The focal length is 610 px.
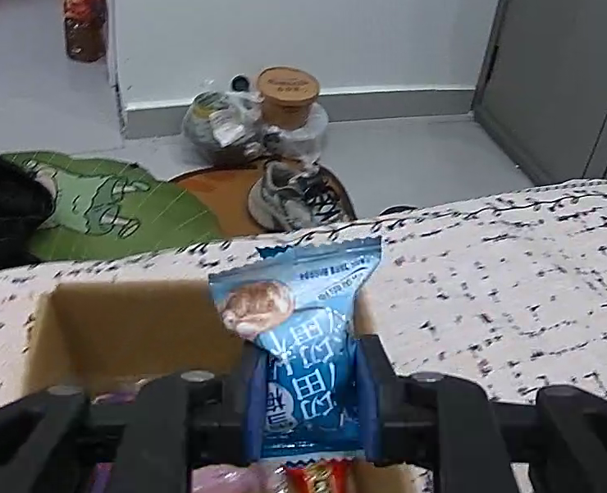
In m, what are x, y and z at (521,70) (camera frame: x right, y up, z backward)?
(0.552, 0.439, -1.431)

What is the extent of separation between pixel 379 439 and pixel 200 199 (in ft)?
3.761

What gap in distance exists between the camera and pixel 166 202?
47.52 inches

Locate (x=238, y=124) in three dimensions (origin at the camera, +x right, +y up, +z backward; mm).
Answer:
(-136, 253, -1249)

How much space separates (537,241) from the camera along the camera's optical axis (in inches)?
18.69

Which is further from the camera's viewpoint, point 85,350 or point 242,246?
point 242,246

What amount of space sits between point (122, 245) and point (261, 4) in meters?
0.627

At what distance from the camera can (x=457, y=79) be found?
158.0 cm

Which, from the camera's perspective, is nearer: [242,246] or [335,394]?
[335,394]

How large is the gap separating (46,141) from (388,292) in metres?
1.168

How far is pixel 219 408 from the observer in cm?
10.3

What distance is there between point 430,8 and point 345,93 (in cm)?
30.6

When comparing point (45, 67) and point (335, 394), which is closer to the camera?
point (335, 394)

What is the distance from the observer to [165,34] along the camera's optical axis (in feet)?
4.238

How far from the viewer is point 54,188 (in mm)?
1206

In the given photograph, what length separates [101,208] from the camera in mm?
1179

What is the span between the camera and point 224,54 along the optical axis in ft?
4.461

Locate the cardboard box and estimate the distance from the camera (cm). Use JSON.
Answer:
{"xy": [123, 330], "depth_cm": 30.5}
